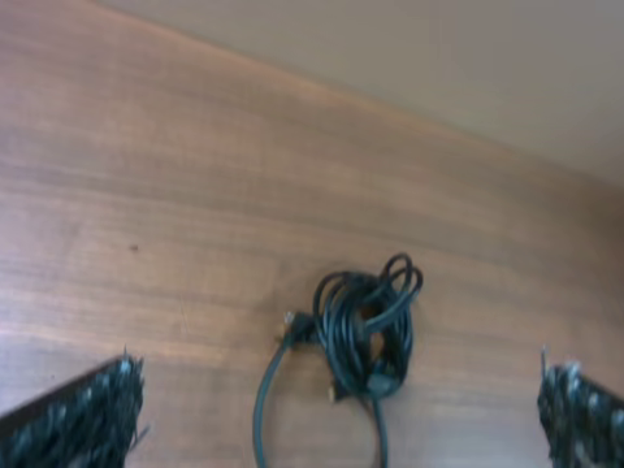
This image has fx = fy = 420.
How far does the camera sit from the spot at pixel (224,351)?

~33.4 centimetres

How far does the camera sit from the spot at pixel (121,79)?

~43.9 centimetres

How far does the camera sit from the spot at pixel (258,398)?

~32.1 centimetres

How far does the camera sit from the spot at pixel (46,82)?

~40.6 centimetres

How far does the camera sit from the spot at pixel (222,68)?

~50.2 centimetres

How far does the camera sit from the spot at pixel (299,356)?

~35.3 centimetres

